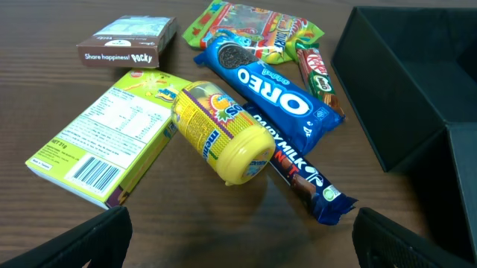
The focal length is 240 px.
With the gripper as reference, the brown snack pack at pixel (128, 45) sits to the left.
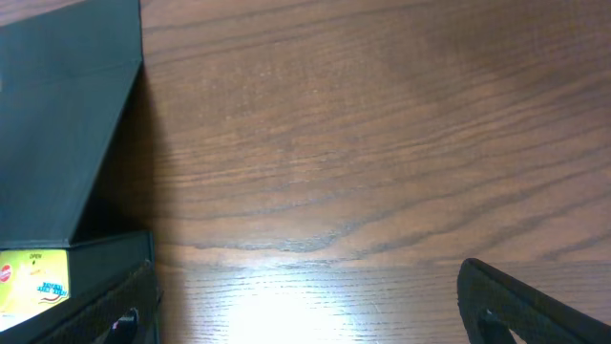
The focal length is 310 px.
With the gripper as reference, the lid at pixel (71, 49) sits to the left.
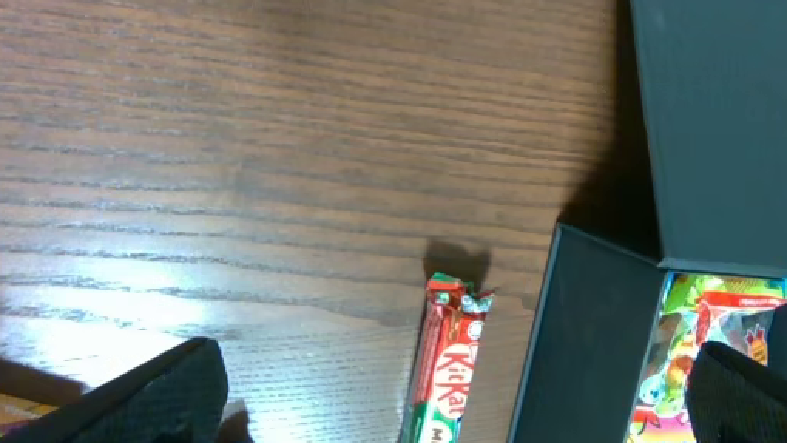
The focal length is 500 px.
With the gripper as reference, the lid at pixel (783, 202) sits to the right.
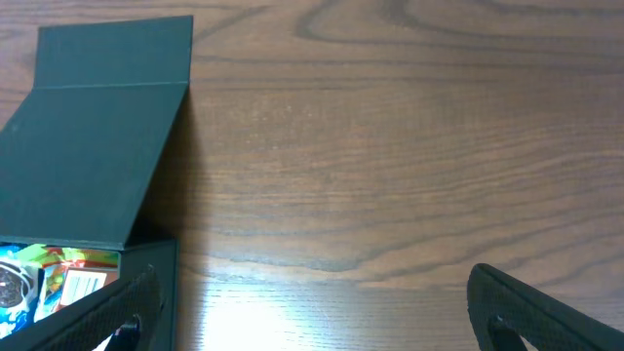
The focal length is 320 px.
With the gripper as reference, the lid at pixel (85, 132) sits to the left.
